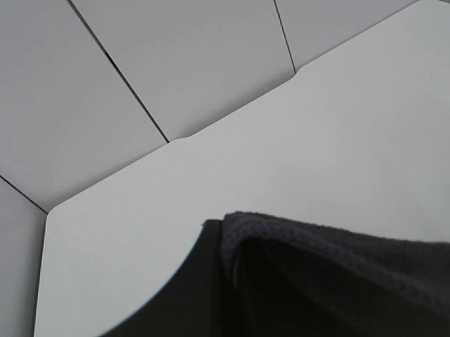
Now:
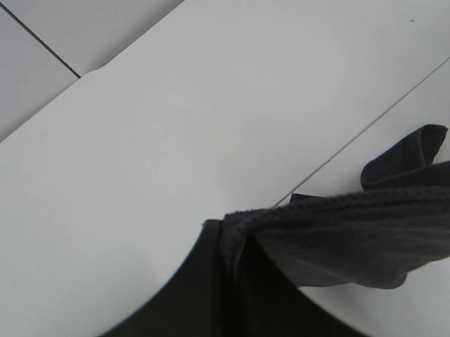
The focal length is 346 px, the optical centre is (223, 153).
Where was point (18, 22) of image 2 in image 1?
[131, 90]
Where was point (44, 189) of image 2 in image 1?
[115, 241]
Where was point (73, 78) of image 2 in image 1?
[162, 142]
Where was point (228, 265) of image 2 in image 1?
on the gripper
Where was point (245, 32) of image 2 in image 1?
[331, 125]
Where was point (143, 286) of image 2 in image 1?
out of view
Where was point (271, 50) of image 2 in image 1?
[356, 145]
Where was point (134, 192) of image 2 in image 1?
hidden
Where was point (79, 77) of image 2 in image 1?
[168, 142]
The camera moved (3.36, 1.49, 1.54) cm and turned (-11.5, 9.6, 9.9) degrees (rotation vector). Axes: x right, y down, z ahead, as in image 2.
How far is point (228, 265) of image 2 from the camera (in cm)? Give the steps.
Match in image 1: it moves with the camera, so can't triangulate
Depth ~ 9.8 cm
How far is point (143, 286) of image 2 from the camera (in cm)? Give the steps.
Match in image 1: out of view, so can't triangulate
Depth ~ 55.8 cm
